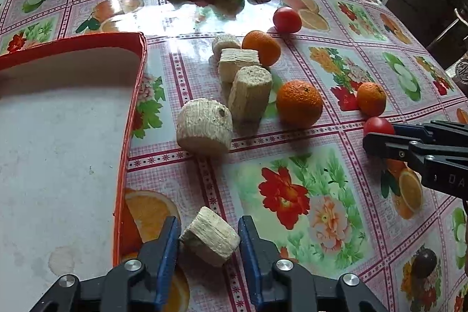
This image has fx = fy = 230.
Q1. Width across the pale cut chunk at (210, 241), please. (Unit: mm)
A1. It's about 26 millimetres across.

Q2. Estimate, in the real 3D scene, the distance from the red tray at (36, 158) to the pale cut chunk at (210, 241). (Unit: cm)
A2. Around 13.9 centimetres, point to point.

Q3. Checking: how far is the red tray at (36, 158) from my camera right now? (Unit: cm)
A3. I'd say 13.3 centimetres.

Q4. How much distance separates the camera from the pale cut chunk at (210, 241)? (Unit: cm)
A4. Close to 10.5 centimetres.

